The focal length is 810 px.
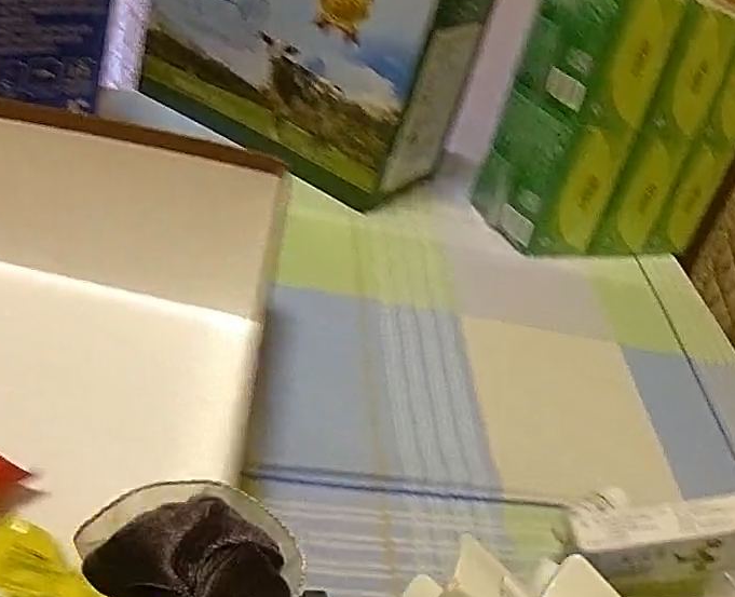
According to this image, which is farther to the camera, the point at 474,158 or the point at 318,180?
the point at 474,158

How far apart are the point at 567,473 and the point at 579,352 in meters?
0.140

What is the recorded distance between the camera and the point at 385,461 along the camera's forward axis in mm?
457

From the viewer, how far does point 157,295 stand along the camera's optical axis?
1.656ft

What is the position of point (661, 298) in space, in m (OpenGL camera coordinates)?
(0.279, 0.006, -0.731)

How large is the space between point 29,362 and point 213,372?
0.108 m

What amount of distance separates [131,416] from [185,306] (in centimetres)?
10.6

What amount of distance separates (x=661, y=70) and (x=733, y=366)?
26.6cm

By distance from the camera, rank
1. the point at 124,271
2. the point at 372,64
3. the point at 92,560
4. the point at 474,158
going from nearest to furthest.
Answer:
the point at 92,560
the point at 124,271
the point at 372,64
the point at 474,158

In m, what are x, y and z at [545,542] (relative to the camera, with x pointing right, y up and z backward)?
(0.106, -0.137, -0.444)

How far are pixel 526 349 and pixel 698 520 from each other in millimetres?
210

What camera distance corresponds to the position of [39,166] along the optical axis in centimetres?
45.1

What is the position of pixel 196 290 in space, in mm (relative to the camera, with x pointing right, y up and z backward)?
(-107, 6, -503)

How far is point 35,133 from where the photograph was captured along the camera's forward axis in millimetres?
439

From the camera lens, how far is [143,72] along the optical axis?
2.410ft

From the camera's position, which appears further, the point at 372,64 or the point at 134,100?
the point at 134,100

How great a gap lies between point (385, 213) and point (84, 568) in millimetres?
563

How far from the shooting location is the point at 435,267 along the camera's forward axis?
644mm

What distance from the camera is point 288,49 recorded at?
2.123 ft

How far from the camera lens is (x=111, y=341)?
0.464 metres

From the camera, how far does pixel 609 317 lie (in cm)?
66.9

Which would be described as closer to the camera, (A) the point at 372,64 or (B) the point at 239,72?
(A) the point at 372,64

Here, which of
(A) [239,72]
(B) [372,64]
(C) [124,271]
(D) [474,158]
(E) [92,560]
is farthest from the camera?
(D) [474,158]
